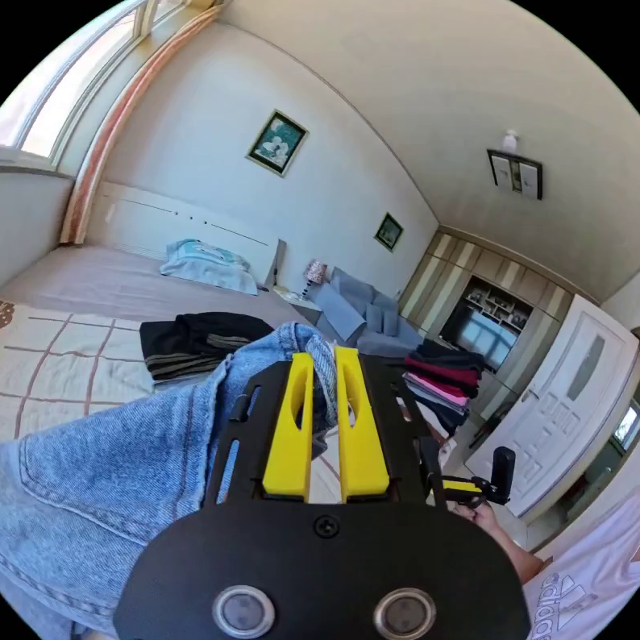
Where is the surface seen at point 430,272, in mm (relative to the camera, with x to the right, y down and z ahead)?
(2208, -997, 4229)

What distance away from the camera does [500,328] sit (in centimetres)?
346.9

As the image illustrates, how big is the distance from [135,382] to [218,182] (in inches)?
81.07

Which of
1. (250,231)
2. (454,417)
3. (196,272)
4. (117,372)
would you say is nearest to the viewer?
(117,372)

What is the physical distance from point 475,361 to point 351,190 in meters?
2.635

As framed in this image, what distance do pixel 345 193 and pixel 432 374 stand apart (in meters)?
2.577

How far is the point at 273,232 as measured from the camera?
2389 mm

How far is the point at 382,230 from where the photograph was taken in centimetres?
331.7

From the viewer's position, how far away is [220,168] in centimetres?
177.2

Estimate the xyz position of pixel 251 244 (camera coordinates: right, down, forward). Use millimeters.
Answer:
(-709, -806, 2283)

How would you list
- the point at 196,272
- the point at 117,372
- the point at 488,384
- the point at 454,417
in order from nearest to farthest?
the point at 117,372
the point at 454,417
the point at 196,272
the point at 488,384

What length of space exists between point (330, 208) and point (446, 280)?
2.751 meters

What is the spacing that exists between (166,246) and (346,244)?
2190mm

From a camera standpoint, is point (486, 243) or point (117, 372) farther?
point (486, 243)

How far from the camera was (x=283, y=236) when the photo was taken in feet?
8.112

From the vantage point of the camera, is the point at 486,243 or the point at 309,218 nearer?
the point at 309,218

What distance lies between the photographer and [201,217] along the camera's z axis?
187.5 cm

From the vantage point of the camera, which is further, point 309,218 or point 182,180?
point 309,218

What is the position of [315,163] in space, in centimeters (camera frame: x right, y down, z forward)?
(-5.0, -178.0, 225.6)

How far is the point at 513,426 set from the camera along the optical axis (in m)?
1.583

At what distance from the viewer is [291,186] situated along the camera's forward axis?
2256 mm

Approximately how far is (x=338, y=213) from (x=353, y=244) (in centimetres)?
52.6

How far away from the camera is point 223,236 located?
2.079 meters
